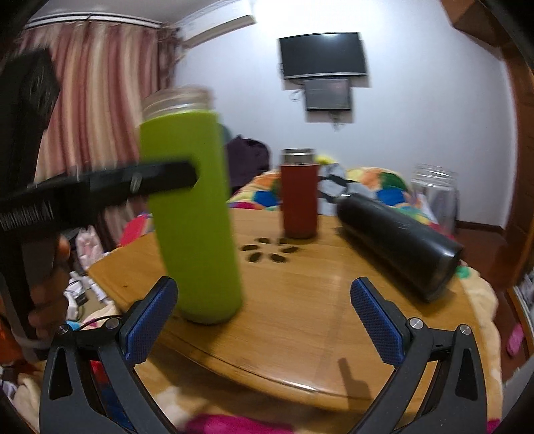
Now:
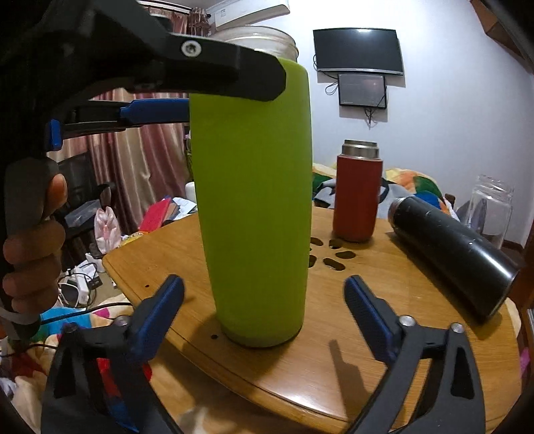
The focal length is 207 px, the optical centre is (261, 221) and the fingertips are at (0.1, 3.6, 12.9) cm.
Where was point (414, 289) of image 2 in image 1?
[352, 275]
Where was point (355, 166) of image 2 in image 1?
[295, 172]
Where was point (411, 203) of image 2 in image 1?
[353, 199]
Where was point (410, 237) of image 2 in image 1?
[353, 230]
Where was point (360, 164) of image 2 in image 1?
[300, 169]
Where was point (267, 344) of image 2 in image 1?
[215, 320]
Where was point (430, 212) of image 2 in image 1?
[370, 205]
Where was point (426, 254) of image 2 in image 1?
[367, 243]
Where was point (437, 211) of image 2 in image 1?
[379, 204]
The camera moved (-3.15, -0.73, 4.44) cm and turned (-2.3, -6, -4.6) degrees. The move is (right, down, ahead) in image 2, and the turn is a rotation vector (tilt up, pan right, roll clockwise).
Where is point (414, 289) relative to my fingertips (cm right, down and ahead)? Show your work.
In image 1: (352, 275)
Lens distortion: too large to triangulate
Estimated depth ≈ 15.5 cm
Right of the camera ≈ 15.0 cm
Down from the camera ≈ 6.7 cm
From the fingertips = (right, down, depth) - fingertips = (15.0, 6.7, 15.5) - (0.1, 3.6, 12.9) = (14.9, 3.1, 2.6) cm
Between the fingers? no
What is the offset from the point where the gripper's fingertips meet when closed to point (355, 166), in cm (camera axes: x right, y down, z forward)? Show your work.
In image 1: (295, 172)
Lens distortion: too large to triangulate
Estimated depth ≈ 21.4 cm
Right of the camera ≈ 10.7 cm
Down from the camera ≈ -6.3 cm
From the fingertips = (right, down, depth) - fingertips = (10.7, -6.3, 21.4) - (0.1, 3.6, 12.9) = (10.6, -9.9, 8.5) cm
Between the fingers? no
